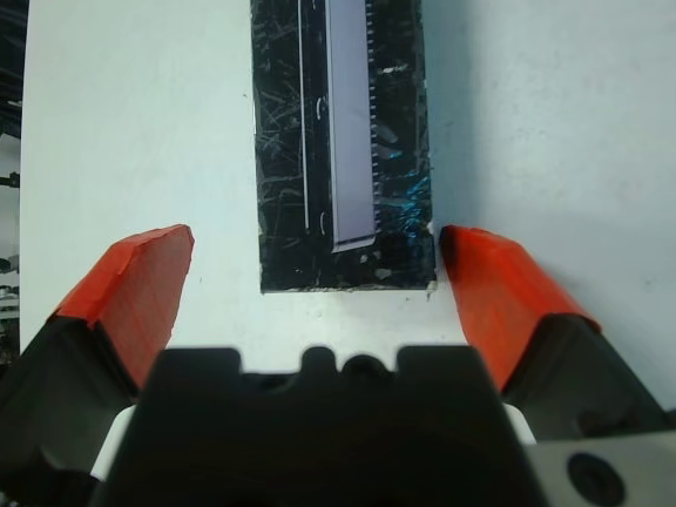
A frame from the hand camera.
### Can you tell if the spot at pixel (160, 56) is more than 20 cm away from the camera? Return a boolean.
True

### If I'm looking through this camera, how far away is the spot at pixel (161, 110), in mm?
Roughly 241 mm.

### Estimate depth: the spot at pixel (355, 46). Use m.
Approximately 0.12 m.

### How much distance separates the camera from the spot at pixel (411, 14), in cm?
Roughly 11 cm.

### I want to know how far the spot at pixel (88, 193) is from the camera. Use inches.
I'd say 13 in.

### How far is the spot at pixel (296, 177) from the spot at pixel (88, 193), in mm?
Close to 300 mm.

